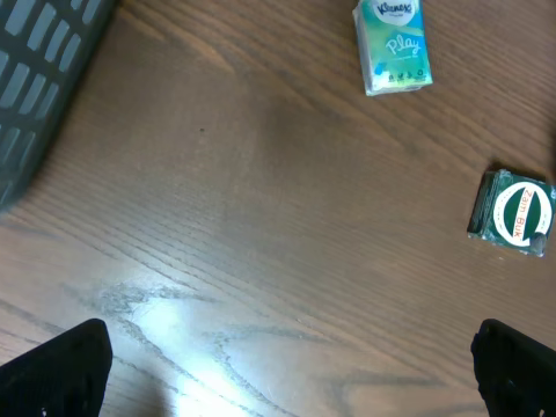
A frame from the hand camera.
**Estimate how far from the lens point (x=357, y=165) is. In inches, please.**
Its depth is about 13.0 in.

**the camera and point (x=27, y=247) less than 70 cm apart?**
Yep.

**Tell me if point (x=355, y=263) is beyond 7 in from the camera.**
Yep.

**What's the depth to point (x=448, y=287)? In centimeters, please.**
Its depth is about 34.0 cm.

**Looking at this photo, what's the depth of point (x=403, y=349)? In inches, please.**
13.3 in.

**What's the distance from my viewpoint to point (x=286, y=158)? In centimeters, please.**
32.4 cm or so.

